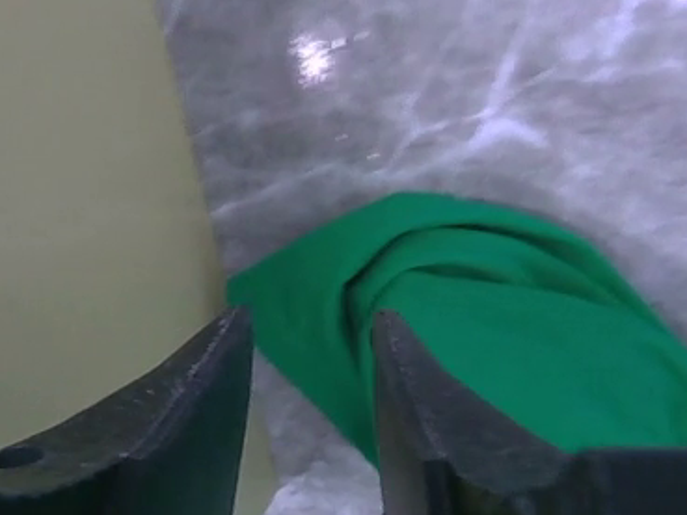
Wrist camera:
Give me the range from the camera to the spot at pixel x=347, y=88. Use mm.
255 millimetres.
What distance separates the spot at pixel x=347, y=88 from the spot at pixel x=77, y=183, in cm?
10.1 centimetres.
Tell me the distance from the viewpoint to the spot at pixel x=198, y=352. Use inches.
4.6 inches.
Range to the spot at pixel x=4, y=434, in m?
0.163 metres.
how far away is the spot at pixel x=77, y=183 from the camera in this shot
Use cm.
20.1 centimetres.
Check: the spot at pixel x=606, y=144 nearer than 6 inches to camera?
No.
